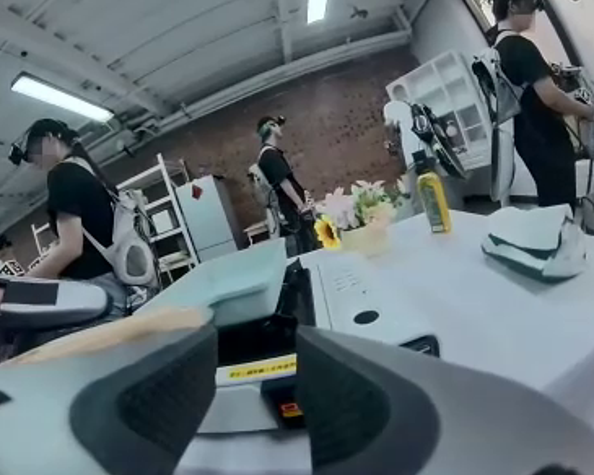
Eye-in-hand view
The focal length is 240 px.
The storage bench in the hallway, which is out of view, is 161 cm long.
For this image, is the camera closer to pixel (157, 62) or not, when compared with the point @ (383, 288)? Answer: no
i need the depth for pixel (238, 178) Answer: 3.46 m
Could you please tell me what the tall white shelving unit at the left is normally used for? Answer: It is normally used for storing or displaying things.
Q: distance between pixel (238, 178) and the point @ (383, 288)? Answer: 3.46 m
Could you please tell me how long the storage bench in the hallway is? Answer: The storage bench in the hallway is 161 cm long.
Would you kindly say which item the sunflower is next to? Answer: The pink and white flowers
In terms of depth, which comes first from the camera: pixel (192, 95) or pixel (238, 262)? Answer: pixel (238, 262)
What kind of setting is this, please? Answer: An indoor workspace with a brick wall
